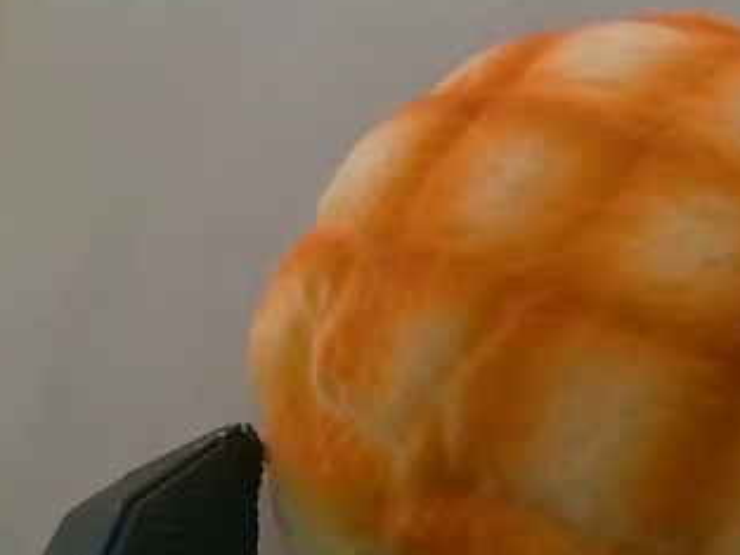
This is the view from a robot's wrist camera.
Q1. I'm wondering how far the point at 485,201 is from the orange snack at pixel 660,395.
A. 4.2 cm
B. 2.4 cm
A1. B

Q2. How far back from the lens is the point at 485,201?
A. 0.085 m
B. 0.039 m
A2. A

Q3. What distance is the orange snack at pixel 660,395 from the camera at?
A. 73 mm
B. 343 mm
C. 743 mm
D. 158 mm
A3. A

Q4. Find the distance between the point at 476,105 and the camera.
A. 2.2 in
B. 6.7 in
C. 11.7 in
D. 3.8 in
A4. D

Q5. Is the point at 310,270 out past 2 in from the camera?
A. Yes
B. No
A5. A

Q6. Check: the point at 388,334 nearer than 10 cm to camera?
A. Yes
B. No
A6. A

